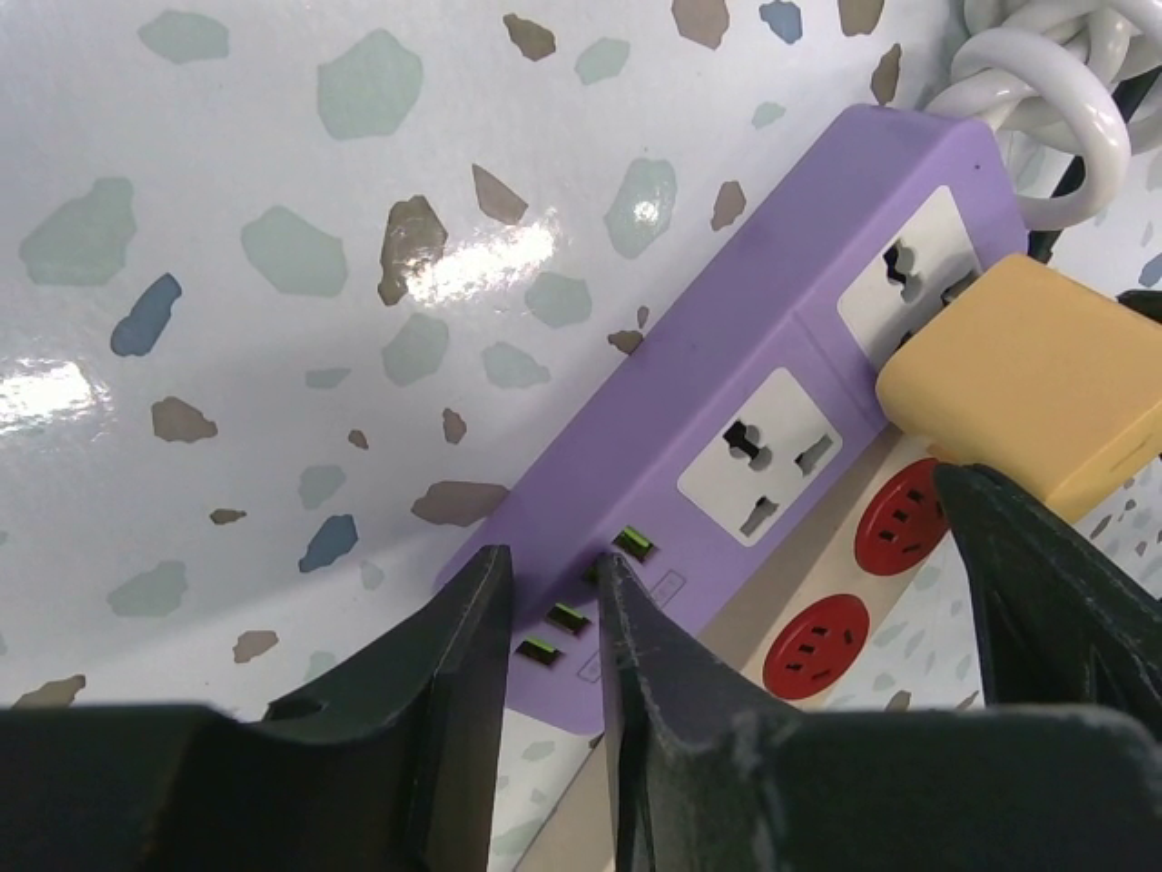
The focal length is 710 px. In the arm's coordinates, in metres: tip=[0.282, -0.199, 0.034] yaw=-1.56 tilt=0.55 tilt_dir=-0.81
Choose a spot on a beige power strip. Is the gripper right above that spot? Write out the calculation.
Beige power strip: pixel (812, 567)
Where the gripper would land: (553, 558)
Offset right in the image: about 0.070 m
Offset up in the image: about -0.022 m
Image right, in the arm's axes = (cos(yaw), sin(yaw)) = (cos(-1.56), sin(-1.56)) = (0.011, -1.000)
Image up, in the arm's axes = (-sin(yaw), cos(yaw)) = (1.000, 0.011)
Move = offset right * image right + offset up * image up = 0.070 * (0.011, -1.000) + (-0.022) * (1.000, 0.011) = (-0.021, -0.070) m
Goal = tip + move = (0.282, -0.199) + (-0.021, -0.070) = (0.261, -0.269) m
Length of the move = sqrt((-0.021)^2 + (-0.070)^2) = 0.073 m
Lined up (within 0.02 m)? 0.073 >= 0.02, so no
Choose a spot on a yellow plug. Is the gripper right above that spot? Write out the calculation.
Yellow plug: pixel (1030, 380)
Where the gripper would land: (553, 558)
Offset right in the image: about 0.079 m
Offset up in the image: about 0.041 m
Image right, in the arm's axes = (cos(yaw), sin(yaw)) = (cos(-1.56), sin(-1.56)) = (0.011, -1.000)
Image up, in the arm's axes = (-sin(yaw), cos(yaw)) = (1.000, 0.011)
Move = offset right * image right + offset up * image up = 0.079 * (0.011, -1.000) + 0.041 * (1.000, 0.011) = (0.042, -0.079) m
Goal = tip + move = (0.282, -0.199) + (0.042, -0.079) = (0.324, -0.278) m
Length of the move = sqrt(0.042^2 + (-0.079)^2) = 0.089 m
Lined up (within 0.02 m)? 0.089 >= 0.02, so no
